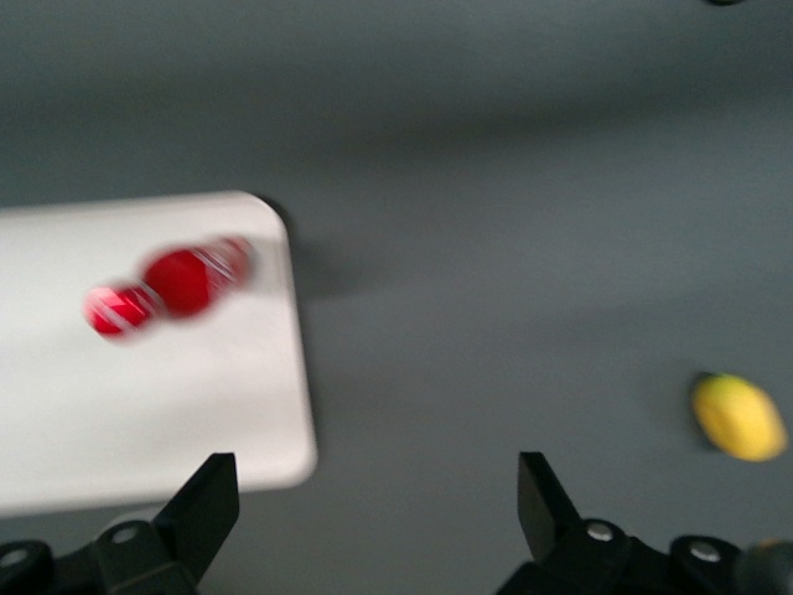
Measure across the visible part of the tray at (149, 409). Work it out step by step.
Real span ≈ 27.5 cm
Opposite edges: (135, 200), (160, 499)
Span in pixels = √((160 − 135)² + (499 − 200)²) = 300 px
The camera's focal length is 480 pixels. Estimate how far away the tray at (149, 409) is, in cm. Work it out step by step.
Distance from the camera = focal length × real span / span in pixels = 480 × 27.5 / 300 = 44.0 cm
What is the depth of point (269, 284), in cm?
40.9
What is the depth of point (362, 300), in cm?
42.1
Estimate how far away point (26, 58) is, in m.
0.365
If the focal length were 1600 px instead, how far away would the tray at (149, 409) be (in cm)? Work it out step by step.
Distance from the camera = focal length × real span / span in pixels = 1600 × 27.5 / 300 = 146.7 cm
